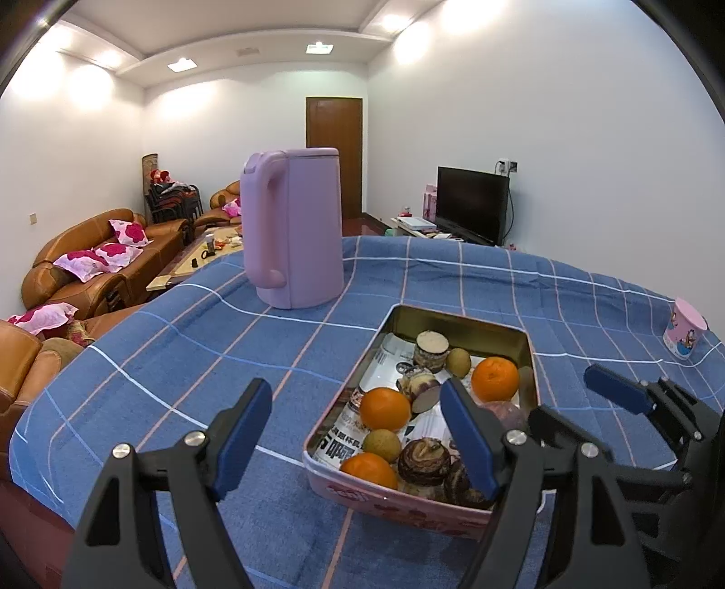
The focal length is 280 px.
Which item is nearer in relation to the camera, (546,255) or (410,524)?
(410,524)

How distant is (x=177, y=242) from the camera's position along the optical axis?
8.350ft

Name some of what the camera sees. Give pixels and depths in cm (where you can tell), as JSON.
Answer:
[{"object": "pink rectangular tin", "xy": [399, 500], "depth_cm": 12.2}, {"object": "lilac kettle", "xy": [292, 226], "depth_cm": 32.5}, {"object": "TV", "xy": [471, 204], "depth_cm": 167.1}, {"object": "pink paper cup", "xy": [684, 329]}]

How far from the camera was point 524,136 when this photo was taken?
3.896 ft

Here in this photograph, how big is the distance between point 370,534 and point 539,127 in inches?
71.91

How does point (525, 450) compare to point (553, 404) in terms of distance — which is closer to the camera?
point (525, 450)

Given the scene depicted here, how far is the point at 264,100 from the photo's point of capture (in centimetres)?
306.2

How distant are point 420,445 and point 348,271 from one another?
0.34 meters

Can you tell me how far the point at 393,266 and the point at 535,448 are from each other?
403 mm

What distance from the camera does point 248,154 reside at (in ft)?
11.13

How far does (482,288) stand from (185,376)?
421mm

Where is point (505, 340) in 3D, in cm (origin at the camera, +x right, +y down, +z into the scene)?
(15.6, 3.2, 25.5)

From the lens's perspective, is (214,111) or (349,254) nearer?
(349,254)

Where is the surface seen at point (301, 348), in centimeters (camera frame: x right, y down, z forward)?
(-5.7, 4.2, 29.4)

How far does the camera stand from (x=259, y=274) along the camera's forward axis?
29.7cm

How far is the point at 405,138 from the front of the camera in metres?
2.66

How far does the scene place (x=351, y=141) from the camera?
375.2cm

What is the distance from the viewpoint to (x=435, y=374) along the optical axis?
0.862 ft
